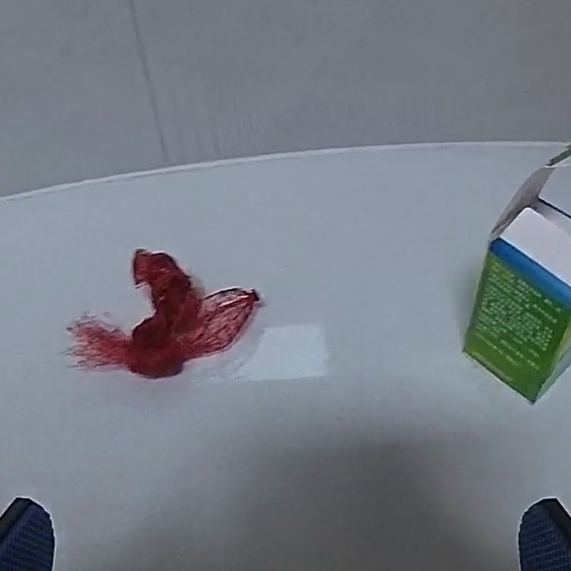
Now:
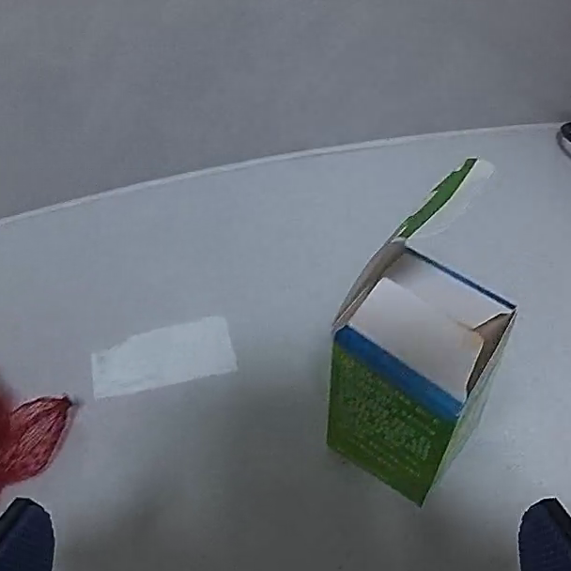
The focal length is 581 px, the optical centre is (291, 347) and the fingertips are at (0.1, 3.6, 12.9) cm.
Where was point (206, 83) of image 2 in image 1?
[381, 73]
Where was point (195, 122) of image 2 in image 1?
[369, 105]
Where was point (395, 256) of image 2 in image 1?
[535, 198]
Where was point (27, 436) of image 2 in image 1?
[214, 321]
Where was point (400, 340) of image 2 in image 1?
[537, 248]
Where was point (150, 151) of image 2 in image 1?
[328, 124]
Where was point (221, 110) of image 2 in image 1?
[390, 98]
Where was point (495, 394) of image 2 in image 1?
out of view
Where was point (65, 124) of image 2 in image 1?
[260, 90]
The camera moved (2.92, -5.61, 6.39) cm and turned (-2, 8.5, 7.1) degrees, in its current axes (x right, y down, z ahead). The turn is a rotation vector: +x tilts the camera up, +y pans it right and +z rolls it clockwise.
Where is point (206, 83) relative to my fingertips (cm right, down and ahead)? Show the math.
Match in image 1: (381, 73)
Lens distortion: too large to triangulate
Depth ≈ 30.3 cm
Right of the camera ≈ -4.9 cm
Down from the camera ≈ -15.0 cm
From the fingertips = (right, down, depth) - fingertips = (-4.9, -15.0, 30.3) - (0.1, 3.6, 12.9) = (-5.0, -18.6, 17.4) cm
Between the fingers? no
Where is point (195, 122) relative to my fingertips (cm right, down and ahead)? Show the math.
Match in image 1: (369, 105)
Lens distortion: too large to triangulate
Depth ≈ 32.2 cm
Right of the camera ≈ -5.7 cm
Down from the camera ≈ -13.3 cm
From the fingertips = (right, down, depth) - fingertips = (-5.7, -13.3, 32.2) - (0.1, 3.6, 12.9) = (-5.8, -16.9, 19.3) cm
Between the fingers? no
